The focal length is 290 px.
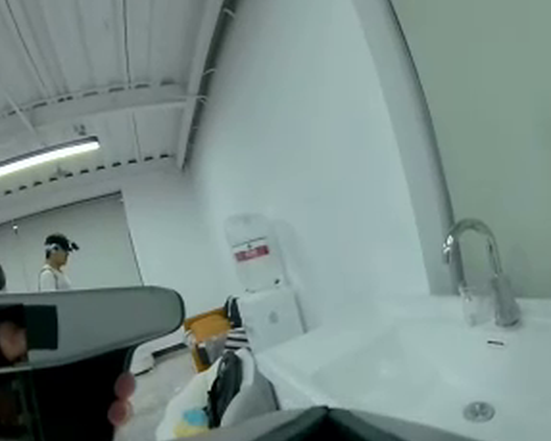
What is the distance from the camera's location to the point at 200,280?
13.595ft

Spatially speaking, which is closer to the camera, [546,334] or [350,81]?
[546,334]

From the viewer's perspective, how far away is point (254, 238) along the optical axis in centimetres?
173.9

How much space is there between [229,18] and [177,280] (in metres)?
3.245

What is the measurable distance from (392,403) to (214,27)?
2.444m

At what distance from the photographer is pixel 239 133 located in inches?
83.69

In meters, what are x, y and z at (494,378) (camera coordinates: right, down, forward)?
(0.450, 0.324, 0.434)

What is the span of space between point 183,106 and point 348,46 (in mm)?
2499

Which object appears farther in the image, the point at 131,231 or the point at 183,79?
the point at 131,231

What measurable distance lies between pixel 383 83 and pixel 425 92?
6.03 inches

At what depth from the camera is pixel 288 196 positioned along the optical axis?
1545 mm

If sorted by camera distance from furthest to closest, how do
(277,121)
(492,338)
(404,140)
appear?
(277,121) → (404,140) → (492,338)

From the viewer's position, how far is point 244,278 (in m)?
1.731

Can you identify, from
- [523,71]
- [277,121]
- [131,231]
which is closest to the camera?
[523,71]

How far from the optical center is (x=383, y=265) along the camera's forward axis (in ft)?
3.087

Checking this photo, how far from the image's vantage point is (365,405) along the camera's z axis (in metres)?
0.567

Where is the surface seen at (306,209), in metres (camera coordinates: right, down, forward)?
(0.144, -0.052, 1.393)

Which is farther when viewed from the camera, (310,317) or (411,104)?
(310,317)

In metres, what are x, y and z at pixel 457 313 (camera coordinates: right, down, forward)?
(0.465, 0.232, 0.620)

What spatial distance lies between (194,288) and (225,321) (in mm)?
1258

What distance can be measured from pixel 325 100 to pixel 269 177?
702mm

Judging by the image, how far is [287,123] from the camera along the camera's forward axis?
1437mm

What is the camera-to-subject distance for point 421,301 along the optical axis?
2.499 feet
